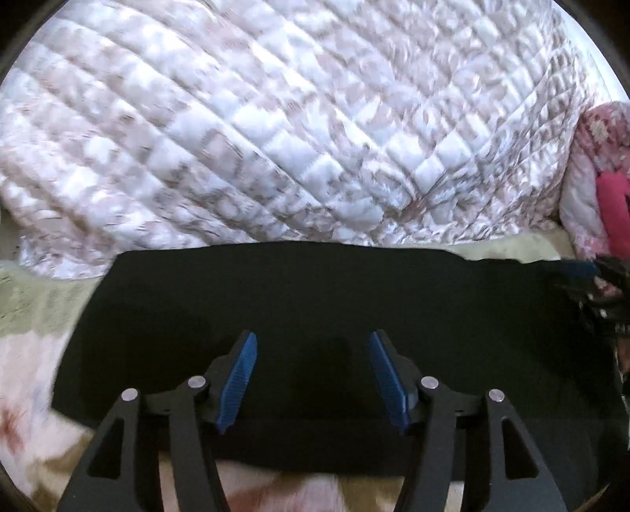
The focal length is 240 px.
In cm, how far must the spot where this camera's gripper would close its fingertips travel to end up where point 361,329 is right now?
3.2

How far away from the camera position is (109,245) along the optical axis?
0.164 meters

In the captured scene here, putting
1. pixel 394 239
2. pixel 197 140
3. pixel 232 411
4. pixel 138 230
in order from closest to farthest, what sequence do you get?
pixel 232 411, pixel 197 140, pixel 138 230, pixel 394 239

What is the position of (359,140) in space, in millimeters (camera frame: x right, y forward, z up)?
(37, 167, 102)

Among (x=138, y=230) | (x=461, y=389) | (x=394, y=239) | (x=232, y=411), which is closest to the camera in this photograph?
(x=232, y=411)

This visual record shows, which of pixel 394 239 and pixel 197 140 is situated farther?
pixel 394 239

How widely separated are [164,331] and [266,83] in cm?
18.3

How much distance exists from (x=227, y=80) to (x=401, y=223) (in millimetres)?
200

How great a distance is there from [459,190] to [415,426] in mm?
231

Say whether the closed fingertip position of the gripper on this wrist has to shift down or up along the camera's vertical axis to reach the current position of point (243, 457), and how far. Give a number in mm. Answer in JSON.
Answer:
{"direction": "down", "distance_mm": 62}

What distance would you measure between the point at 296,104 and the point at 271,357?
0.171m

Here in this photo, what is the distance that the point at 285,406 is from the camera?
11.4 centimetres

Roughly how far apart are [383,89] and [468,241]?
0.626ft

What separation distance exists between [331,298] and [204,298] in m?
0.082

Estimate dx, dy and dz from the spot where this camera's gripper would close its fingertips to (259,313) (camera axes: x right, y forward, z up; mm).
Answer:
(-31, 11, 9)

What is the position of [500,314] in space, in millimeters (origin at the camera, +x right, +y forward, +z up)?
(161, 158, -38)

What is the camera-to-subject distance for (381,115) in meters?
0.159

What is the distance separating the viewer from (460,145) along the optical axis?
170 mm

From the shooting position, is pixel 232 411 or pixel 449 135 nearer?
pixel 232 411

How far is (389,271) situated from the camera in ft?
0.572

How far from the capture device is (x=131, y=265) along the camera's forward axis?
15.2 cm

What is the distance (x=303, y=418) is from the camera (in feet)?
0.361

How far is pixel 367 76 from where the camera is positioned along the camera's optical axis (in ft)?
0.472

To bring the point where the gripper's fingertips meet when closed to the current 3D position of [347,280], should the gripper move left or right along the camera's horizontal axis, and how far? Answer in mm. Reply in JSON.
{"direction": "right", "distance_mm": 25}

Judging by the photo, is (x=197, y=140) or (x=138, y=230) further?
(x=138, y=230)

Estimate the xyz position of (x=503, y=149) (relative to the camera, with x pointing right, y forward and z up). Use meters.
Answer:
(0.204, 0.172, 0.129)

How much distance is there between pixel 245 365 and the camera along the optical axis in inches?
3.81
